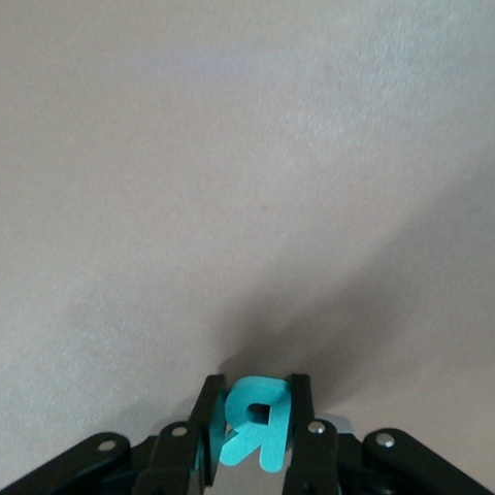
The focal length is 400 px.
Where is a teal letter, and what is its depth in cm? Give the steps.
Position in the image: (259, 427)
Endpoints: (253, 450), (260, 376)
Size in the image = sqrt((260 - 253)^2 + (450 - 376)^2) = 74 px
Real size: about 2.8 cm
Distance from the camera = focal length * real size / size in the image = 400 * 2.8 / 74 = 15.1 cm
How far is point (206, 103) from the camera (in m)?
0.154
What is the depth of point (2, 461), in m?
0.165
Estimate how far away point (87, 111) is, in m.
0.156
